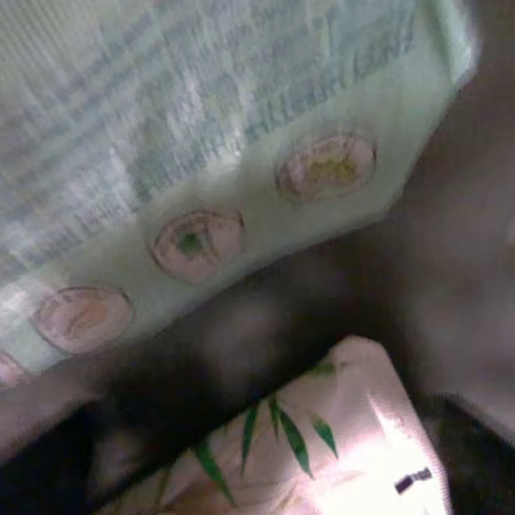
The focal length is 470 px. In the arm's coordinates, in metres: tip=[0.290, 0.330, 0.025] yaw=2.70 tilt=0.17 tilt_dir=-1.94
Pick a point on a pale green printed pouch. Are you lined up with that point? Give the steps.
Pale green printed pouch: pixel (82, 152)
Where the gripper would land: (264, 422)
Error right in the picture ≈ -0.021 m
Error up in the picture ≈ 0.056 m
Picture right, in the arm's axes = (cos(yaw), sin(yaw)) = (cos(2.70), sin(2.70)) = (-0.904, 0.427)
Picture up, in the arm's axes = (-sin(yaw), cos(yaw)) = (-0.427, -0.904)
Move = error right × picture right + error up × picture up = -0.021 × (-0.904, 0.427) + 0.056 × (-0.427, -0.904) = (-0.005, -0.060) m
Goal = tip + move = (0.290, 0.330) + (-0.005, -0.060) = (0.285, 0.270) m
Length of the move = √((-0.005)² + (-0.060)²) = 0.060 m
Lined up (within 0.02 m)? 0.060 ≥ 0.02, so no
